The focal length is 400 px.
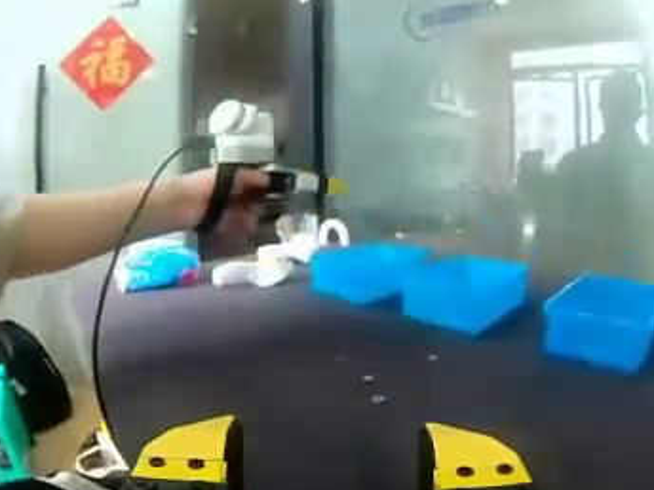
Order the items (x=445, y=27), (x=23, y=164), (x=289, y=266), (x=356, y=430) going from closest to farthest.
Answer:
(x=356, y=430)
(x=289, y=266)
(x=445, y=27)
(x=23, y=164)

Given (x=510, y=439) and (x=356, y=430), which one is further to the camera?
(x=356, y=430)

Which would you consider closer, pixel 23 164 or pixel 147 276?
pixel 147 276

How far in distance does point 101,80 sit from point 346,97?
1206 mm

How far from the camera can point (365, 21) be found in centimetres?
90.4

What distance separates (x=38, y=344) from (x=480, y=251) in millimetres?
1718

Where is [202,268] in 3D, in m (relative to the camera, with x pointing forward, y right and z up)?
(0.763, -0.243, -0.047)

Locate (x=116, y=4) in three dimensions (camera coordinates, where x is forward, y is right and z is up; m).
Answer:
(1.429, -0.979, 1.098)

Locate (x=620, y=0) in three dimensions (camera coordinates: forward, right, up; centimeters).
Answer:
(46.4, 50.7, 42.5)

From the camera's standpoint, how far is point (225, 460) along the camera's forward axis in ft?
0.273

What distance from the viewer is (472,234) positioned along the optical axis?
0.796 m

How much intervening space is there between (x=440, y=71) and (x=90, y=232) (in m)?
0.734

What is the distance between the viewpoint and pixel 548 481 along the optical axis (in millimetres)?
187

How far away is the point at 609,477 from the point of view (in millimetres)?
173

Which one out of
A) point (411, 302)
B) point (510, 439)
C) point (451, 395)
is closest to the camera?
point (510, 439)

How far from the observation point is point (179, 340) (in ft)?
1.412

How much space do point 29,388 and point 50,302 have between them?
0.414 m

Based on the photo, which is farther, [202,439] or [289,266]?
[289,266]

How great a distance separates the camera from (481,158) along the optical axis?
751mm

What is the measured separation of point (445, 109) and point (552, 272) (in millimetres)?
399

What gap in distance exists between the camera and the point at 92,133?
1505mm

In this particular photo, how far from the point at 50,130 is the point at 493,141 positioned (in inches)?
66.55

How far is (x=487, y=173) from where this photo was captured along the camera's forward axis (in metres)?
0.746
